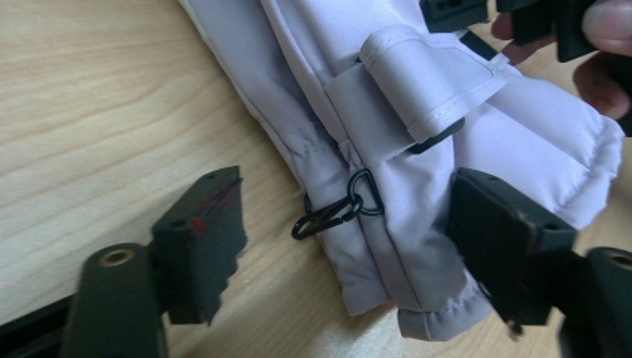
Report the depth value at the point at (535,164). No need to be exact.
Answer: 10 centimetres, roughly.
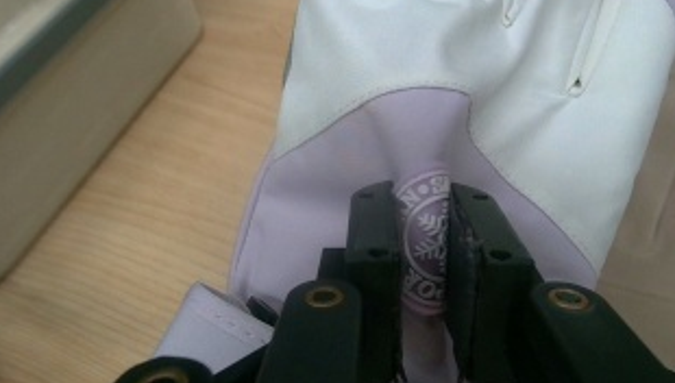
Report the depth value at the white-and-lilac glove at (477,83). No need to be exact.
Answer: 12 centimetres, roughly.
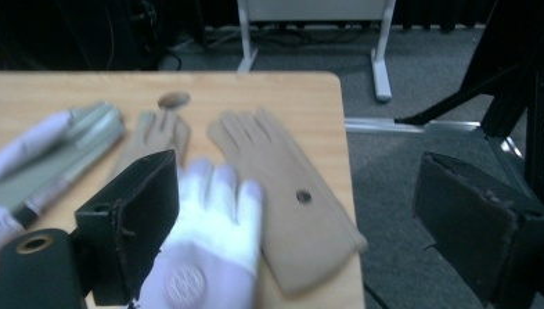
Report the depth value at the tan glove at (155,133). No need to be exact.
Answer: 37 centimetres, roughly.
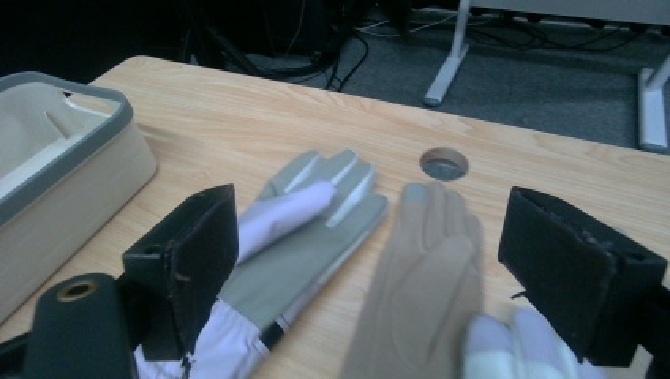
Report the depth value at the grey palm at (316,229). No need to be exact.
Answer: 29 centimetres, roughly.
